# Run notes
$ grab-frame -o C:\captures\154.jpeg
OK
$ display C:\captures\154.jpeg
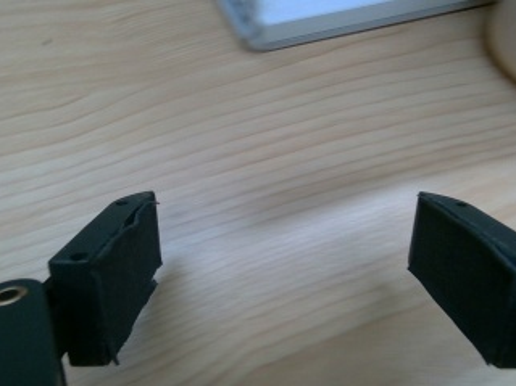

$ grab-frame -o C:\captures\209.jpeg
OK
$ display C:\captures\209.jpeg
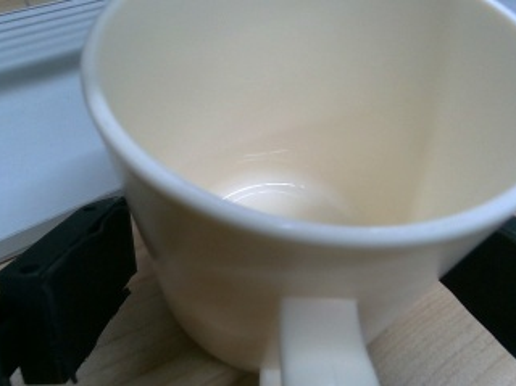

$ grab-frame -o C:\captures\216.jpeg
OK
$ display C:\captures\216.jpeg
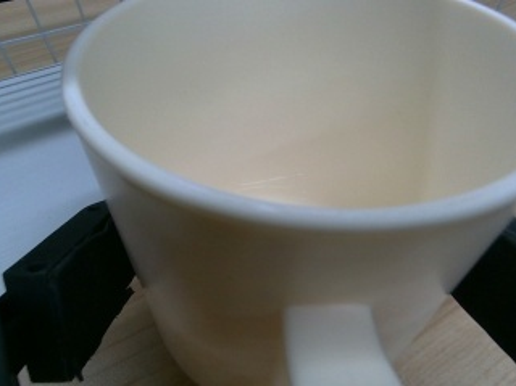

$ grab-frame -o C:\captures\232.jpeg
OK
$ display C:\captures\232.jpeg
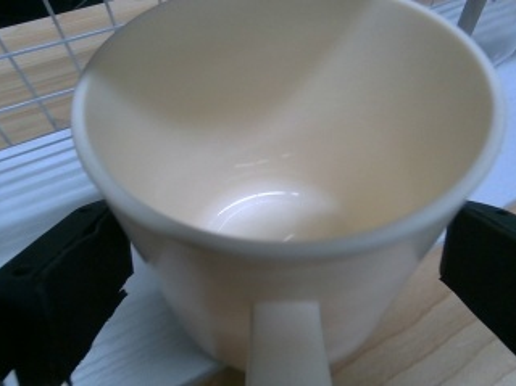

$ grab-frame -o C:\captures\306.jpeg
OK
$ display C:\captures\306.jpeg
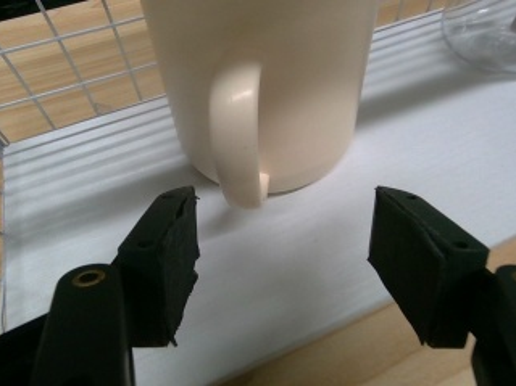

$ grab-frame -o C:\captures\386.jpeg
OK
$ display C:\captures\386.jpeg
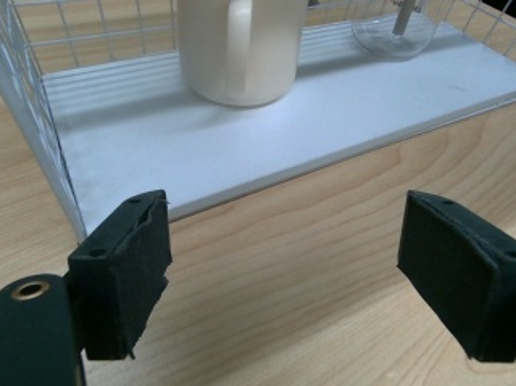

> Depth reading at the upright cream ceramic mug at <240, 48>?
approx. 17.8 cm
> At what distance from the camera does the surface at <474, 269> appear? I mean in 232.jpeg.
approx. 7.8 cm
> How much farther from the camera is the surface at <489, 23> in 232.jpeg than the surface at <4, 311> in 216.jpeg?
11.5 cm
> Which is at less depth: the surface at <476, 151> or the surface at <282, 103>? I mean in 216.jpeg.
the surface at <476, 151>
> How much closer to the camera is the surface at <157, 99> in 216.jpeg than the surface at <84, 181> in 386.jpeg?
10.2 cm
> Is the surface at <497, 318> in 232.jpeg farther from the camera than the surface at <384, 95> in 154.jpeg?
no
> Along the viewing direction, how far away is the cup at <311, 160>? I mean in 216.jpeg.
approx. 12.4 cm
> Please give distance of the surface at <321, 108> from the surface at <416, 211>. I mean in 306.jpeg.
approx. 5.8 cm
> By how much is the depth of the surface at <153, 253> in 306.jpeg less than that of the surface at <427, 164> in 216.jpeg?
2.6 cm
